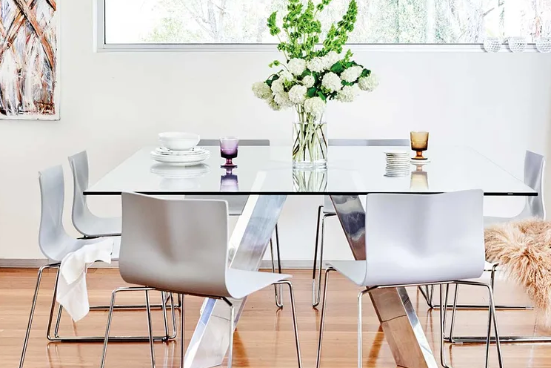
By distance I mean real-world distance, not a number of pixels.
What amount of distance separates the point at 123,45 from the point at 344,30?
6.40 feet

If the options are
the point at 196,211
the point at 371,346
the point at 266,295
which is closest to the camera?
the point at 196,211

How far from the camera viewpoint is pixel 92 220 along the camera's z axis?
3888 millimetres

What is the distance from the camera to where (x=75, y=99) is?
474cm

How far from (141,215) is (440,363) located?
140 centimetres

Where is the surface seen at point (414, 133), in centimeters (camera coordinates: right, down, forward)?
(65, -23, 362)

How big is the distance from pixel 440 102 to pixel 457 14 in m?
0.54

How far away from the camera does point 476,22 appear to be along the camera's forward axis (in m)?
4.65

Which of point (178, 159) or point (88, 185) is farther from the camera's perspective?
point (88, 185)

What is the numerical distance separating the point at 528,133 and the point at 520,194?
2.07 m

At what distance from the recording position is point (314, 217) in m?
4.77

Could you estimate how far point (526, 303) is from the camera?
13.1ft

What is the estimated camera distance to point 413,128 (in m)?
4.68

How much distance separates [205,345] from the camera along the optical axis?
10.4ft

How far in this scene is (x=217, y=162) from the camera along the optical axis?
3502 millimetres

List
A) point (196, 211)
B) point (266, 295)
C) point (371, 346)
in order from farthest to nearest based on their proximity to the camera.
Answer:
point (266, 295), point (371, 346), point (196, 211)

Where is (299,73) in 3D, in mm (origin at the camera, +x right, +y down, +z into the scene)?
(100, -456, 3224)

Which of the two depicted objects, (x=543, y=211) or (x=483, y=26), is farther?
(x=483, y=26)

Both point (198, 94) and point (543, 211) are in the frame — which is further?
point (198, 94)

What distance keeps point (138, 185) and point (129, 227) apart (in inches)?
12.0

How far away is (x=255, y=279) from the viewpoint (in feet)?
9.16

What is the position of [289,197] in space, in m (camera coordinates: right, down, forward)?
(0.09, 0.08, 4.74)

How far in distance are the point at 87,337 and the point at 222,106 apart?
1.73 metres
